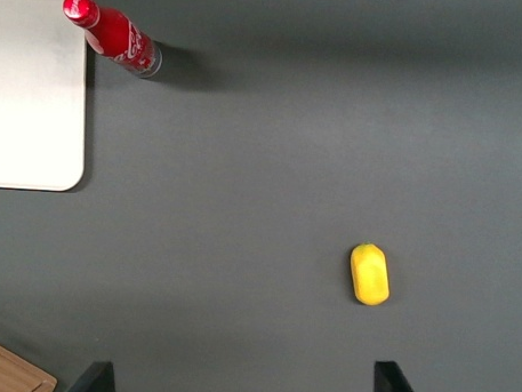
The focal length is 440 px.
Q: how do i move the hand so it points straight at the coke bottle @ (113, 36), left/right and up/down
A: 155 mm left; 205 mm up
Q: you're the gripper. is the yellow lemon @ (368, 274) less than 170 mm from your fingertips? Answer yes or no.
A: no
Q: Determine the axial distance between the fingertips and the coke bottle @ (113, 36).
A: 338 mm
